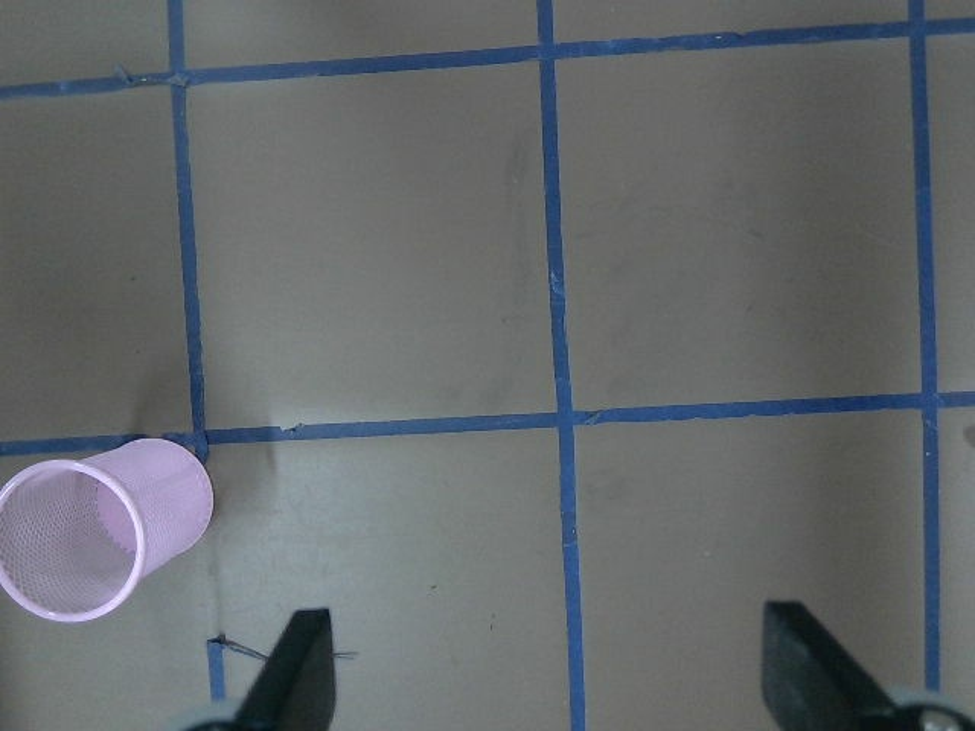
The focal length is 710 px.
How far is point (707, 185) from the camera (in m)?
0.463
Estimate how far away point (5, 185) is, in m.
0.477
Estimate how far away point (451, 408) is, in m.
0.476
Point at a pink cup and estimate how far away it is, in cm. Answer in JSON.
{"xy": [89, 526], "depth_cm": 46.7}
